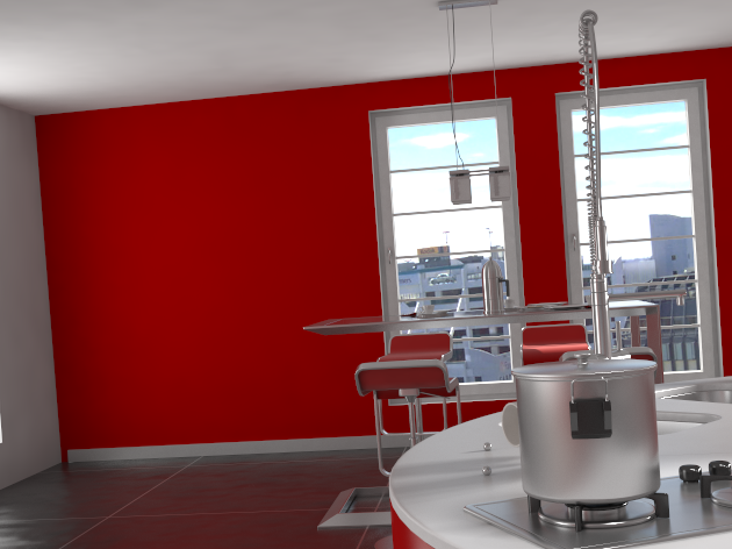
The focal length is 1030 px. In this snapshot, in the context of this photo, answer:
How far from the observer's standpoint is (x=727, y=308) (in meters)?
7.07

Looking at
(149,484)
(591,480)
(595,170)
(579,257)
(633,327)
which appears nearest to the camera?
(591,480)

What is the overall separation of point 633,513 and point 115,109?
6.80 metres

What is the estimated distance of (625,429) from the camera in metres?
1.29

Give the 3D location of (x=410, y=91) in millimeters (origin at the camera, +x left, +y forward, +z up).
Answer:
(-313, 7322, 1287)

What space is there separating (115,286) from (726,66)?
180 inches

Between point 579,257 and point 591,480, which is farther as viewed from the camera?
point 579,257

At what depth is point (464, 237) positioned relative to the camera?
7407 millimetres

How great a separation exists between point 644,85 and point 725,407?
5.24 m

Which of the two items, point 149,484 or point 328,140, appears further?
point 328,140

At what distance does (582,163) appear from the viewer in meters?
7.31

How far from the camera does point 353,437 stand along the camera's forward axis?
24.2 ft

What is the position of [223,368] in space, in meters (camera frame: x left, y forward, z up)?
(1.04, 7.50, -0.68)

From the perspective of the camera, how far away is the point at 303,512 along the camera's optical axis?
544 cm

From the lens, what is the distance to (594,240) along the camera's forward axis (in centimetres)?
253

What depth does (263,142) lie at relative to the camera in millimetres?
7454

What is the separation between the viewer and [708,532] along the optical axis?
125 centimetres

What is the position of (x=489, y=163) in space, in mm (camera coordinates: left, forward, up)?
(-877, 7380, 786)

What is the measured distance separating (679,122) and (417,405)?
281 centimetres

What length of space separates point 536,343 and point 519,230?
1.20 m

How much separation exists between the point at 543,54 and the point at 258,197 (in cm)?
222

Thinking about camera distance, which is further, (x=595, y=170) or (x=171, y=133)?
(x=171, y=133)

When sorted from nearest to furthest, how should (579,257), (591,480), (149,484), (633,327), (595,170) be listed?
(591,480) → (595,170) → (633,327) → (149,484) → (579,257)
